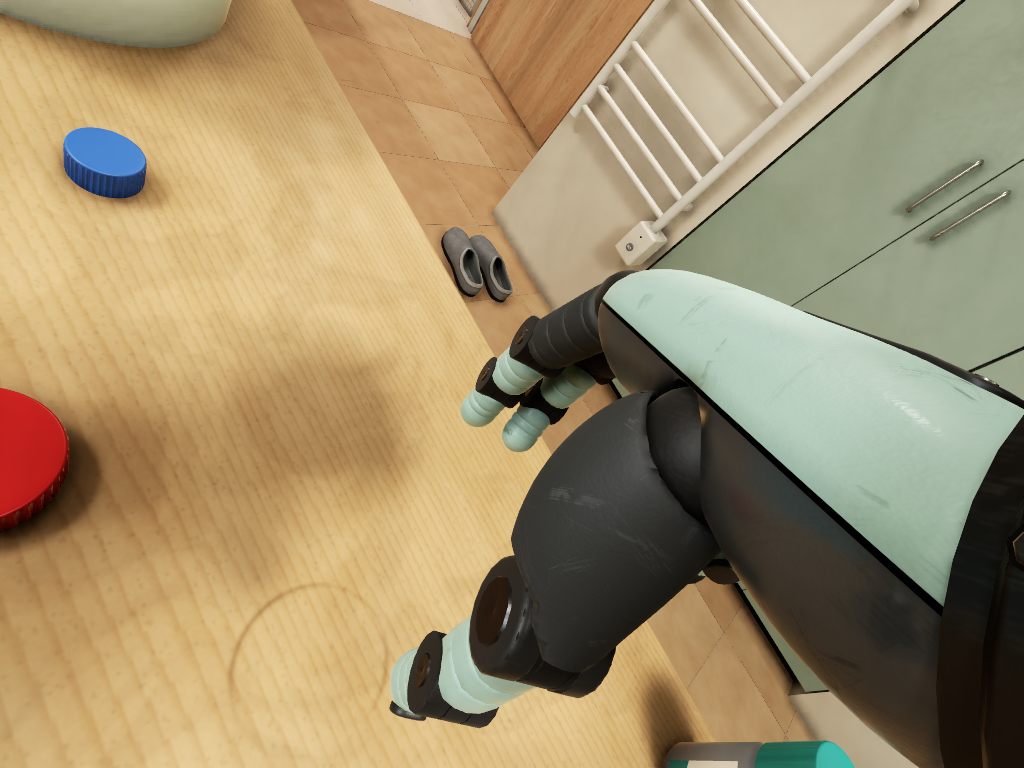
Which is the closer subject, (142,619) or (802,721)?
(142,619)

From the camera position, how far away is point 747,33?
4.313 feet

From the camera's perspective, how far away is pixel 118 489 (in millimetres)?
212

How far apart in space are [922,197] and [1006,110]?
0.197 m

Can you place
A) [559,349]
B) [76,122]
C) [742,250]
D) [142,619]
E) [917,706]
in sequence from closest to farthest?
[917,706], [559,349], [142,619], [76,122], [742,250]

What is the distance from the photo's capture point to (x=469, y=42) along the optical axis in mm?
2712

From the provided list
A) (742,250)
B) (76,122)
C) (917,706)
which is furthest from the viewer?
(742,250)

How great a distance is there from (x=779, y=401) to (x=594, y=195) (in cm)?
176.4

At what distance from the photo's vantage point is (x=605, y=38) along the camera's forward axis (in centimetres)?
220.3

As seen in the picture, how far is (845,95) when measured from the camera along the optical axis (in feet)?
3.968

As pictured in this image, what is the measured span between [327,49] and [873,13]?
5.650ft

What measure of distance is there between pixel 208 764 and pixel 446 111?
2402 mm

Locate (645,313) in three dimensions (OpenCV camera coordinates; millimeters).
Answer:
(25, -13, 97)

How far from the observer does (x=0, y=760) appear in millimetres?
161

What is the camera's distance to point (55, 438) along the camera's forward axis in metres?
0.196

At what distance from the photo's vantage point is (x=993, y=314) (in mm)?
1119

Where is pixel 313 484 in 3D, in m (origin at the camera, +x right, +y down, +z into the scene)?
(-0.100, 0.051, 0.260)

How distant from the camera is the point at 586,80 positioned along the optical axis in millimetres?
2296

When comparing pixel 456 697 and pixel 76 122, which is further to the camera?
pixel 76 122

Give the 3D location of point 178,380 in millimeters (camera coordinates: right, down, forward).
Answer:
(-160, -2, 247)

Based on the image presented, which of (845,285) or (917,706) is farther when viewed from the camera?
(845,285)

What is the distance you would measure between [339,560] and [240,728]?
73mm

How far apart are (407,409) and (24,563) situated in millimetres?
179
